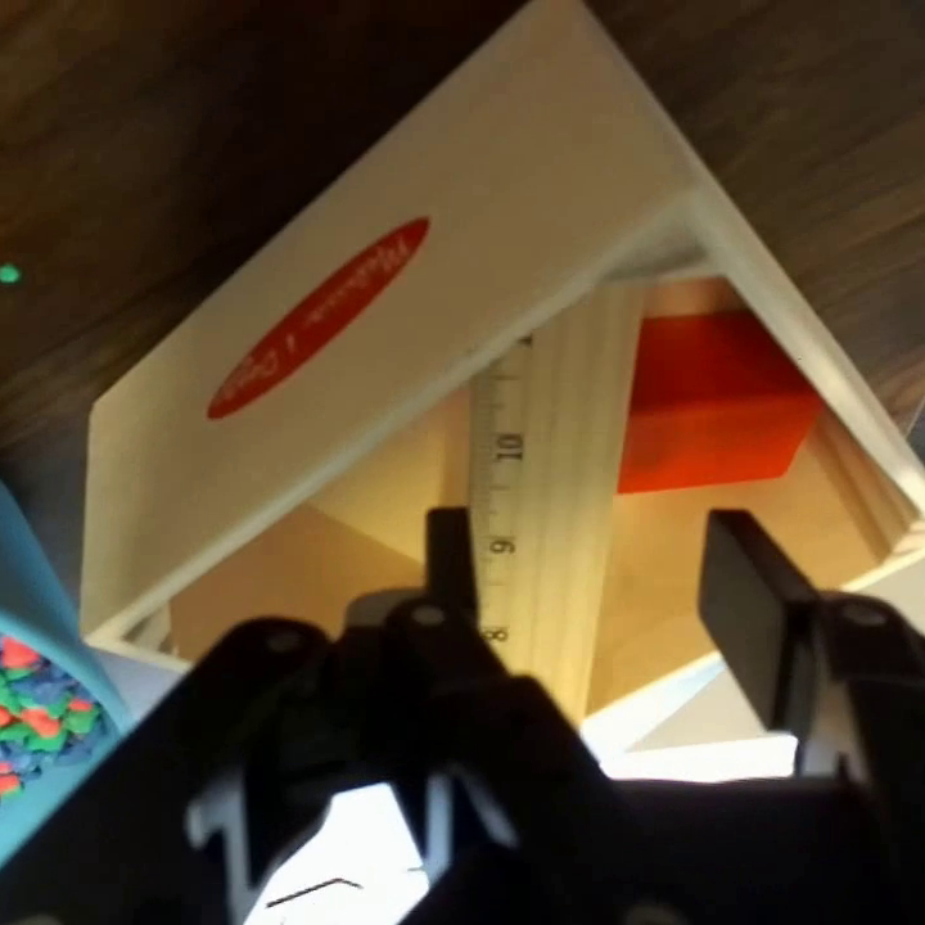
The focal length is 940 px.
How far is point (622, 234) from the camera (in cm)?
11.8
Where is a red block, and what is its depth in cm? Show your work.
Pixel: (717, 410)
Endpoints: (711, 309), (724, 485)
Size in the image = sqrt((724 - 711)^2 + (485 - 309)^2) = 176 px
True size: about 4.3 cm
Depth = focal length * true size / size in the image = 940 * 4.3 / 176 = 23.0 cm
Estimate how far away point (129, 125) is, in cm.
16.7
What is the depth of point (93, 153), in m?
0.169
